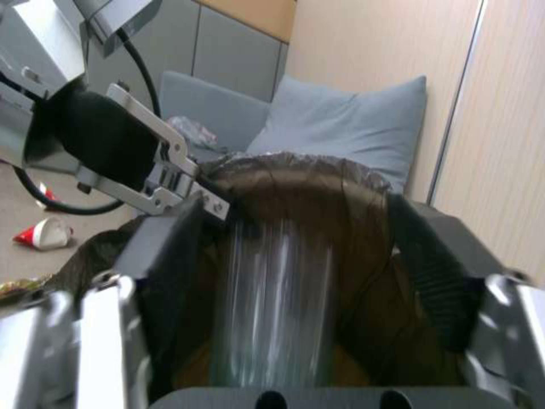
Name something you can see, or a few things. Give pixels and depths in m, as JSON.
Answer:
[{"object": "red-and-white cup", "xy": [42, 234], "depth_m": 0.886}]

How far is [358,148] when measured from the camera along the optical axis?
35.53 inches

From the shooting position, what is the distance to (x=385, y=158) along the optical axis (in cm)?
86.6

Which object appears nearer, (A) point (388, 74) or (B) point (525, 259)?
(B) point (525, 259)

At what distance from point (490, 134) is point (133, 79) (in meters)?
1.694

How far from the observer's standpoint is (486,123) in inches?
28.46

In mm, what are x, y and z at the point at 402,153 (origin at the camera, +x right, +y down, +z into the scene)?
(405, -124, 869)

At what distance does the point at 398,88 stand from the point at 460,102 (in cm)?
18.9

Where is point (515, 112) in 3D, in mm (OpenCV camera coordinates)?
(586, -170, 665)

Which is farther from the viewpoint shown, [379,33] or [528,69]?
[379,33]

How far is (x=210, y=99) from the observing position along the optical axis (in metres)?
1.634

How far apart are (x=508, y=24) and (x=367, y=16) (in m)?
0.585

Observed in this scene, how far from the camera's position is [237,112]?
169.7 cm

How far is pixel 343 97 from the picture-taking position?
3.407 ft

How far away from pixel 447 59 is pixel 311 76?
84.5 centimetres

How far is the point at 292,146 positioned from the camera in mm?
1050

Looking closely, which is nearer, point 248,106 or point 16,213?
point 16,213

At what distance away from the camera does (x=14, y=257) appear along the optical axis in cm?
82.8
